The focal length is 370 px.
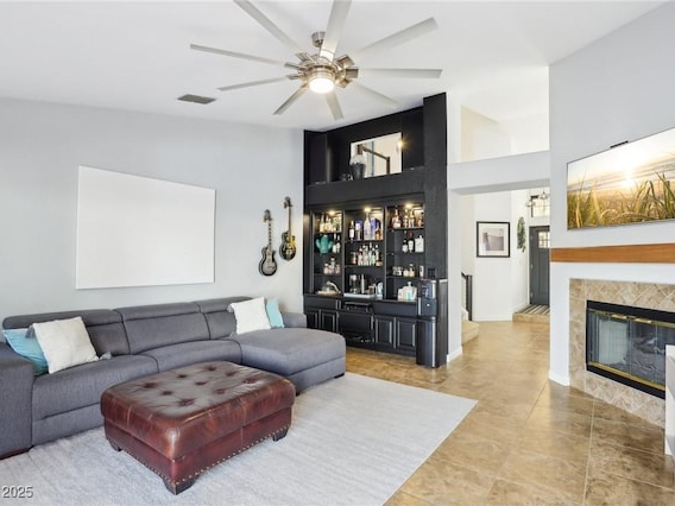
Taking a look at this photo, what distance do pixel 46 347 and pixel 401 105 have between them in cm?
472

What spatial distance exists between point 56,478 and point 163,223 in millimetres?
2820

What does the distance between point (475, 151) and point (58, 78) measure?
5747mm

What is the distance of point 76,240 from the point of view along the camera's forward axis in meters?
3.87

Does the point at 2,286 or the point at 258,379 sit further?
the point at 2,286

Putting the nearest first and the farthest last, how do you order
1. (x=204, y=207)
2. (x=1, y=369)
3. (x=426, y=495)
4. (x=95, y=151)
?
1. (x=426, y=495)
2. (x=1, y=369)
3. (x=95, y=151)
4. (x=204, y=207)

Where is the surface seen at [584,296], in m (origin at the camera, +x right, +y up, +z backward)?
(2.50, -0.44, -3.72)

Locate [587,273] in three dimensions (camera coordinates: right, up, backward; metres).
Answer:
(2.52, -0.21, -3.69)

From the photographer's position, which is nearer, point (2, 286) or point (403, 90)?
point (2, 286)

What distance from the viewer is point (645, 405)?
3058mm

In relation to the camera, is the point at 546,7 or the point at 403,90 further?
the point at 403,90

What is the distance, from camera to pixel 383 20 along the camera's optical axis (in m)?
2.98

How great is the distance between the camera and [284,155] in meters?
5.84

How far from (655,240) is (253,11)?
3.43m

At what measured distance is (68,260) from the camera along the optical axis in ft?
12.6

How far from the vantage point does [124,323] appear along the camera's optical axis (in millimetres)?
3871

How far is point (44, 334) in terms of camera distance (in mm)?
3084

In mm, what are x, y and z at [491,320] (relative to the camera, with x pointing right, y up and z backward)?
(3196, -1390, -7646)

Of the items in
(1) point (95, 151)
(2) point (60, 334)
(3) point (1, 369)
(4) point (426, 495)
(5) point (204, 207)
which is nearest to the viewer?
(4) point (426, 495)

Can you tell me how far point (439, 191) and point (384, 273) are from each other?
1398 mm

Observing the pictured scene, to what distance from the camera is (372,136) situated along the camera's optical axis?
5.72 metres

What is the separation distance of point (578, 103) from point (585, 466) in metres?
3.32

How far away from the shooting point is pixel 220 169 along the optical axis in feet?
16.8
